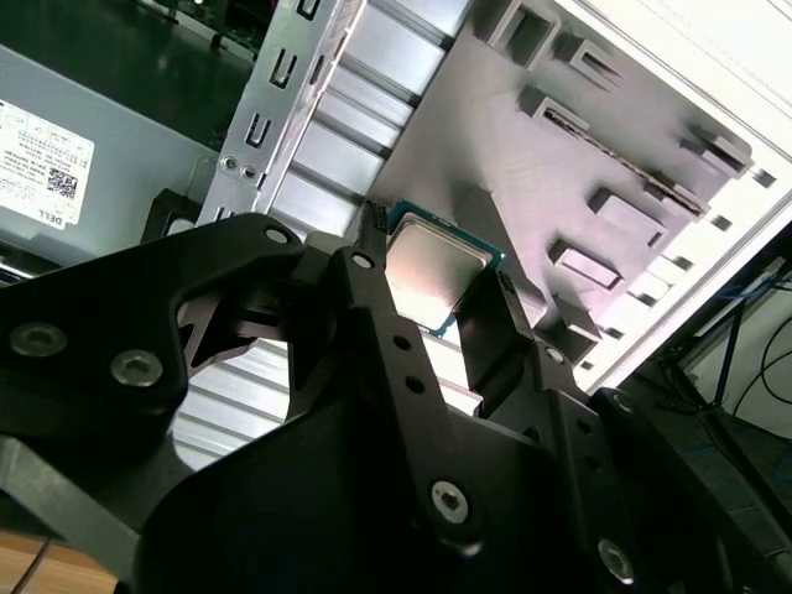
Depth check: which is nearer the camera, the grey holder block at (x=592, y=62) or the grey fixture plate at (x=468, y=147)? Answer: The grey holder block is closer to the camera.
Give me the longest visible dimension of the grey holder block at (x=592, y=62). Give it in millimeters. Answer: It comes to about 41 millimeters.
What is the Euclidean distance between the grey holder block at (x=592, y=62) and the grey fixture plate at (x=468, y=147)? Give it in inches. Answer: I'd say 3.5 inches.
